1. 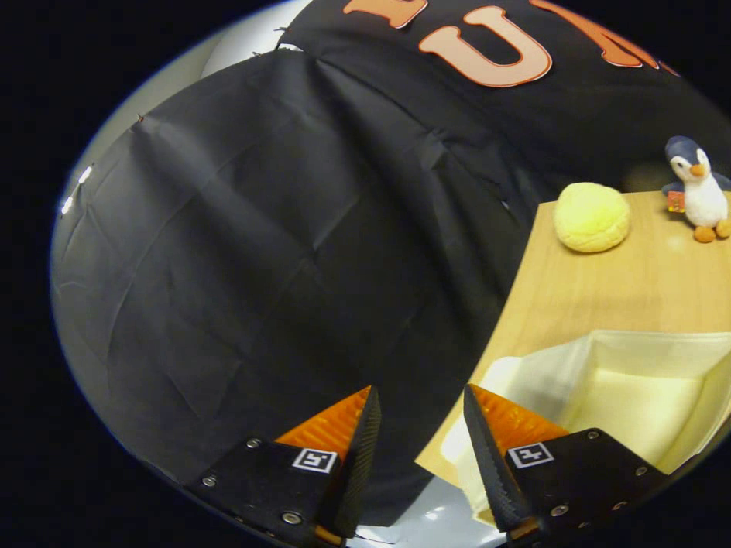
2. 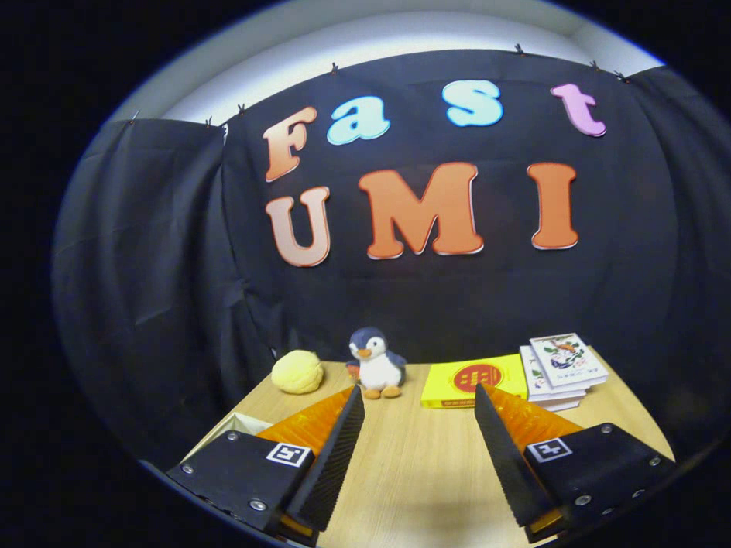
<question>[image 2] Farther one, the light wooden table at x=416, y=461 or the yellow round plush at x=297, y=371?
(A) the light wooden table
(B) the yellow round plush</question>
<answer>B</answer>
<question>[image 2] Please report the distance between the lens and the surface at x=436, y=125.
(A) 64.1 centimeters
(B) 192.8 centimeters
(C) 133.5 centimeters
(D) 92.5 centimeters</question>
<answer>A</answer>
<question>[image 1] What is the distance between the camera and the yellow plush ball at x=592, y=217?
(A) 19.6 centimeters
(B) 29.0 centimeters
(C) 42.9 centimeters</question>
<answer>B</answer>
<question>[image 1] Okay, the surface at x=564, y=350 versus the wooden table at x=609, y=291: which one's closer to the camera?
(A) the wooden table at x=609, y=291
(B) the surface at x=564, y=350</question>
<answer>B</answer>
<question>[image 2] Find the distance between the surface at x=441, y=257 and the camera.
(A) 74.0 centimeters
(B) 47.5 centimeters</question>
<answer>A</answer>
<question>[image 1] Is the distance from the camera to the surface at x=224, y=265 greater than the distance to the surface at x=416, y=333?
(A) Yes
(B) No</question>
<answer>B</answer>
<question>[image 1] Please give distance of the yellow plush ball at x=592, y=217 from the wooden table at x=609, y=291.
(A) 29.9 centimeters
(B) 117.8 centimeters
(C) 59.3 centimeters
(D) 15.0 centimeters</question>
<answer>D</answer>
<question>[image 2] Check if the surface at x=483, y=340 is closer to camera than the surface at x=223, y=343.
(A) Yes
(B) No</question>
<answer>A</answer>
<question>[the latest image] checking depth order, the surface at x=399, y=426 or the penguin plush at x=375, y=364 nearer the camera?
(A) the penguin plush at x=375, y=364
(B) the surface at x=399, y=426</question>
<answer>B</answer>
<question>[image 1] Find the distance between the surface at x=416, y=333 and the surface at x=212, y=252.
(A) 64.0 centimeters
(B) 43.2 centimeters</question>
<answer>A</answer>
